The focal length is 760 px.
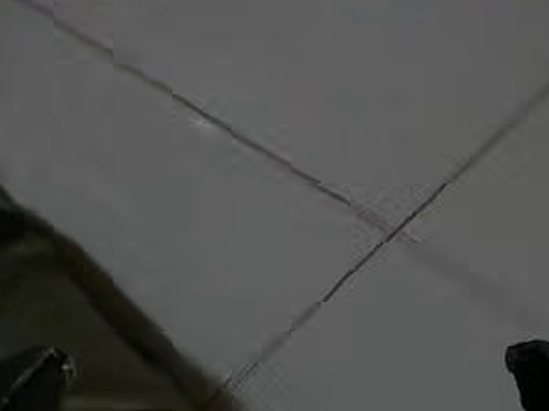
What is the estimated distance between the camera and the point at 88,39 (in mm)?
590

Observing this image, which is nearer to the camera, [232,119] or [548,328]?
[232,119]

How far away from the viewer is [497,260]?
717 mm

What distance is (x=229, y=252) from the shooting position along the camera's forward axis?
0.72 m

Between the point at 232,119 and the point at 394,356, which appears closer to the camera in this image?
the point at 232,119

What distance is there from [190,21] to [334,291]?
0.30m

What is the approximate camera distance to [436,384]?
0.82 m

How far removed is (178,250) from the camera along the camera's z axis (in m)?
0.72

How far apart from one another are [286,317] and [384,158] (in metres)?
0.21

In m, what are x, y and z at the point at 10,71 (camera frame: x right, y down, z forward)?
(-0.215, -0.109, 0.607)

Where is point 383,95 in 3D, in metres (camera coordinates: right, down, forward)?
(0.086, -0.088, 0.616)

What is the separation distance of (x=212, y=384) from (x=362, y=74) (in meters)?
0.40

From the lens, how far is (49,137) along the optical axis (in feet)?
2.12

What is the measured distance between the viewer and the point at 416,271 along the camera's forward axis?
726 millimetres

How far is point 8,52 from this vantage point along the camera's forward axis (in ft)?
1.96

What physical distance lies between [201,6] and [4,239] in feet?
0.95

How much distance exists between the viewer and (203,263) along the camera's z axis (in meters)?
0.73

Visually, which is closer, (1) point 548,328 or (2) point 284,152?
(2) point 284,152

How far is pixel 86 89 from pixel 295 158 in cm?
18.5

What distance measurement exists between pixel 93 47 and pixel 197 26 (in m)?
0.09

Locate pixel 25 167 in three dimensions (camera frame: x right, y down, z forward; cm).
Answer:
(-22.3, -3.4, 66.2)
